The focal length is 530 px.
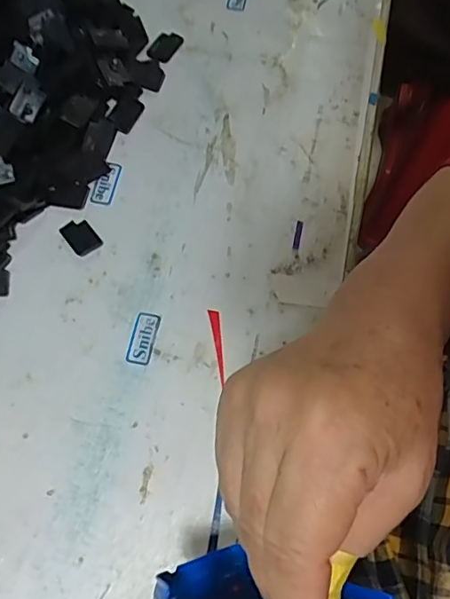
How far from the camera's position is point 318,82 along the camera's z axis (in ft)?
1.30

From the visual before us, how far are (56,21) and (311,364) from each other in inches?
13.37

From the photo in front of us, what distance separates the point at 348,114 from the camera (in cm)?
38.7

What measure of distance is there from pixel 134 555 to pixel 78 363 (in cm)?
11.5

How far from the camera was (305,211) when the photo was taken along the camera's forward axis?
0.36 m

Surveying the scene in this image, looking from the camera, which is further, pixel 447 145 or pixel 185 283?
pixel 447 145

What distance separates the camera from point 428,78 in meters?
0.78

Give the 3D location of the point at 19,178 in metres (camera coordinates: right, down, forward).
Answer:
(-0.135, -0.080, 0.358)

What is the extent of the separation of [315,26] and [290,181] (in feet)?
0.47

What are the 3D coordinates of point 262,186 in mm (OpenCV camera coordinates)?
(26, -79, 368)

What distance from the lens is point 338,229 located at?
35.5 centimetres

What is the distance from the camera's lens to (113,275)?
1.163 feet

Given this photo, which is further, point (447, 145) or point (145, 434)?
point (447, 145)

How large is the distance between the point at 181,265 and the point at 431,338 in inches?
7.56

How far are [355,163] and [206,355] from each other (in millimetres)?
174

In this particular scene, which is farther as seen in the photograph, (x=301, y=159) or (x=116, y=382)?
(x=301, y=159)

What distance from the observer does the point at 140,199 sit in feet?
1.22

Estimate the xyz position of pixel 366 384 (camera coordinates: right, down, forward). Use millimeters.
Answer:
(46, 28, 170)

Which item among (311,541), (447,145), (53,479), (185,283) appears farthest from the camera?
(447,145)

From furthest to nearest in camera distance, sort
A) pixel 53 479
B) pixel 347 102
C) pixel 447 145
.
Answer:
pixel 447 145 → pixel 347 102 → pixel 53 479

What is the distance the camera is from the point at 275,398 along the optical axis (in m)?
0.17

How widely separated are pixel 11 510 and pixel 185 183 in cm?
22.8

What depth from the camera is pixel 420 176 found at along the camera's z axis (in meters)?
0.99
